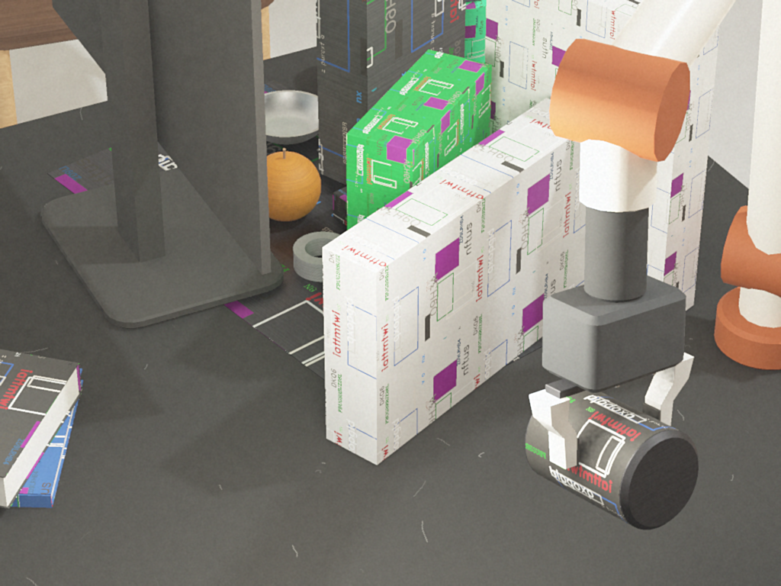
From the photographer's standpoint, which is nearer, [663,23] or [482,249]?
[663,23]

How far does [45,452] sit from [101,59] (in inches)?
17.03

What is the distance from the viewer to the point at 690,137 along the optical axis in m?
1.923

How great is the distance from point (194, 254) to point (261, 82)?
36.9 centimetres

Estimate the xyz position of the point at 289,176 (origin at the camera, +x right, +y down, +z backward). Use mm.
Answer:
(-93, -108, -2121)

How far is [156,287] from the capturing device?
80.94 inches

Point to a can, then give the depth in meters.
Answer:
(621, 461), 1.572 meters

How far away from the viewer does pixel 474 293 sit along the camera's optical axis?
1.889 metres

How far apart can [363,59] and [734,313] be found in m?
0.418

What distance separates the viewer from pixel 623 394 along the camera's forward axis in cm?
194.7

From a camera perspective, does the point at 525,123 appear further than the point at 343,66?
No

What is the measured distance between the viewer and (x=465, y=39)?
2.288 metres

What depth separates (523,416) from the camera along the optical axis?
1922 mm

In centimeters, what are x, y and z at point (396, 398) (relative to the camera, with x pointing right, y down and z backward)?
(0.5, 8.5, -185.3)

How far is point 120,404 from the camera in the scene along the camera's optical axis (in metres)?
1.936

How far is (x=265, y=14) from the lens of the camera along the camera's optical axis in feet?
10.887

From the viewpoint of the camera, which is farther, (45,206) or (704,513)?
(45,206)

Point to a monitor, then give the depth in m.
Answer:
[210,134], 1.888 m

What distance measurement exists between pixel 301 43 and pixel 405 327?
2.342 m
